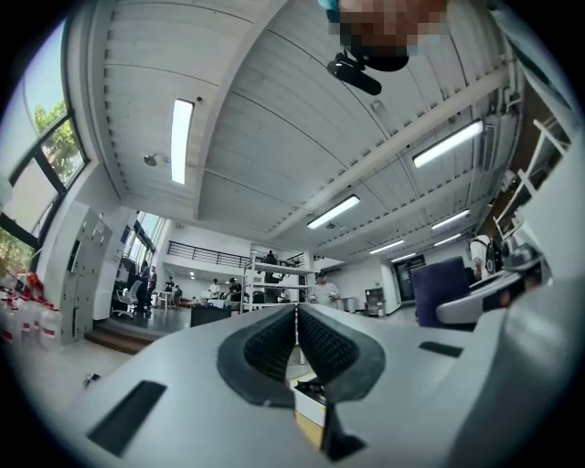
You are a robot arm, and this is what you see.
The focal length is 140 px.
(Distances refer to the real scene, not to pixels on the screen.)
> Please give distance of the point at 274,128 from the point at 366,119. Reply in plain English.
About 1.11m.
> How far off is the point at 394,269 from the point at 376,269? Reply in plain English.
Looks like 1.40m.
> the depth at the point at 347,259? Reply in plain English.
Estimated at 5.40m.
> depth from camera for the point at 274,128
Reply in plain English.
I'd say 1.40m.
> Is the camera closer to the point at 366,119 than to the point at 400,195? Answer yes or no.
yes
